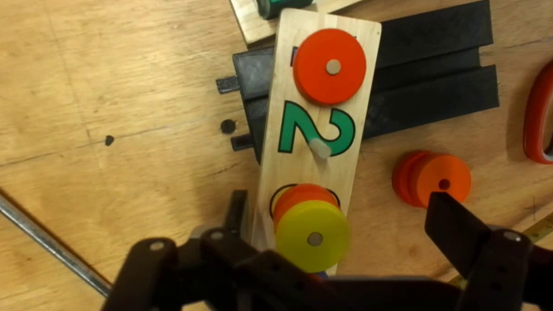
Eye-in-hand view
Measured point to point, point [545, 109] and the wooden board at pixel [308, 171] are 16 centimetres apart.
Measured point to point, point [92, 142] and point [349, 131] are 15 centimetres apart.
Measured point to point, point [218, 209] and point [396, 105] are 13 centimetres apart.
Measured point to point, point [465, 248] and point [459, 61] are 13 centimetres apart.
